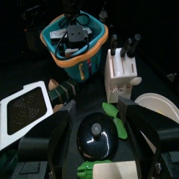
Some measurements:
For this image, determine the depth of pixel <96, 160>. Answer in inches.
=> 10.1 inches
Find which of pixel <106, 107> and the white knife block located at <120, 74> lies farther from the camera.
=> pixel <106, 107>
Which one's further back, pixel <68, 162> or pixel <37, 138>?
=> pixel <68, 162>
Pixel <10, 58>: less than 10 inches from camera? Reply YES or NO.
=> NO
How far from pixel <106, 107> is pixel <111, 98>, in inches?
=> 1.0 inches
